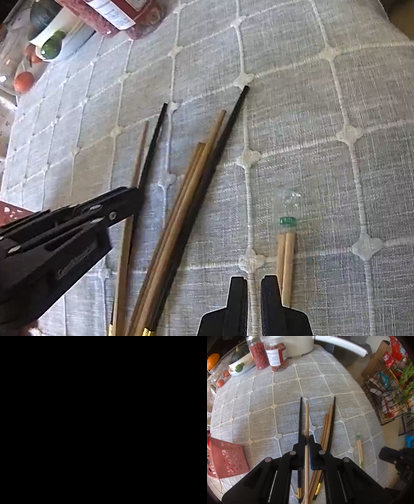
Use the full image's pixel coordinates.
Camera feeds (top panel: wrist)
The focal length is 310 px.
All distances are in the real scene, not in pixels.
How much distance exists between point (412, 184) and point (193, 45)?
232 mm

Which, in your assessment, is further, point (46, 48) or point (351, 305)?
point (46, 48)

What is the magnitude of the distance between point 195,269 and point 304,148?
109mm

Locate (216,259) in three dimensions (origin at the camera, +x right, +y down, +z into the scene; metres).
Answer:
(0.005, 0.060, 0.199)

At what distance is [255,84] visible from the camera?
230 mm

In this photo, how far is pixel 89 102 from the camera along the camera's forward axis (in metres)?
0.363

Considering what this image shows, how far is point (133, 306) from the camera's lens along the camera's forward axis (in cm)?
22.0

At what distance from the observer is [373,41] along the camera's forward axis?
0.611 ft

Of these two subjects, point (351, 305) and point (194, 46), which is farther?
point (194, 46)

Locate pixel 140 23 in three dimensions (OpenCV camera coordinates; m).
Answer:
(-0.081, -0.168, 0.327)

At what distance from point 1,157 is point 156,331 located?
707 millimetres

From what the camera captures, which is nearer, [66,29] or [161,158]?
[161,158]

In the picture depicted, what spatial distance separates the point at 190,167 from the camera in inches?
9.09

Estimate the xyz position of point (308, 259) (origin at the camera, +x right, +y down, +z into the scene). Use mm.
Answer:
(57, 52, 164)

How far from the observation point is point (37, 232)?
0.182 meters

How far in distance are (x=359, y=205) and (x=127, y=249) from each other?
0.180 metres

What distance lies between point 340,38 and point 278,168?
0.111 metres

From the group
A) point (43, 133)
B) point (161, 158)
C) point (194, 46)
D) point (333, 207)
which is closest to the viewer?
point (333, 207)

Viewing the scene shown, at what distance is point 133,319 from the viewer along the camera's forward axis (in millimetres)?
215

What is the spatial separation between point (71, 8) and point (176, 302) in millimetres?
372

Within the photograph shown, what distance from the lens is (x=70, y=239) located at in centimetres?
13.2

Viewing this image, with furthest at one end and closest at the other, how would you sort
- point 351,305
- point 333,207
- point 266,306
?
point 333,207 > point 351,305 > point 266,306

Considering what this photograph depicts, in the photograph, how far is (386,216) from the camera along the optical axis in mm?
146
